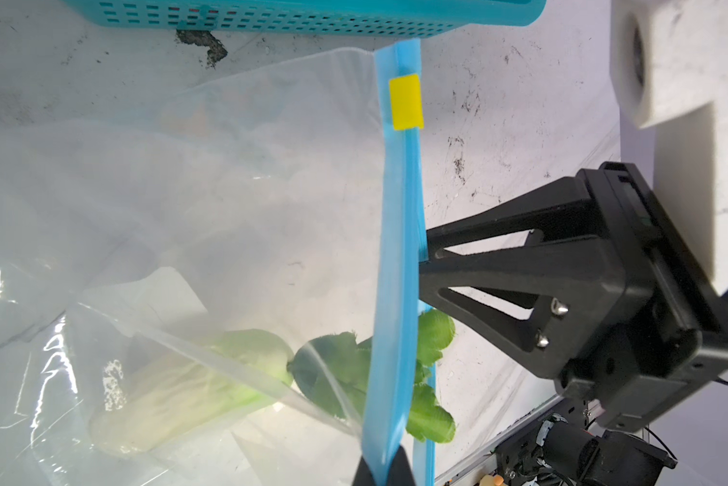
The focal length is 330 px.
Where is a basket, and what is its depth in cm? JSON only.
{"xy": [359, 14], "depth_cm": 18.9}
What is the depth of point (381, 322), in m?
0.084
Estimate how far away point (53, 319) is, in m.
0.209
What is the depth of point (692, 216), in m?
0.110
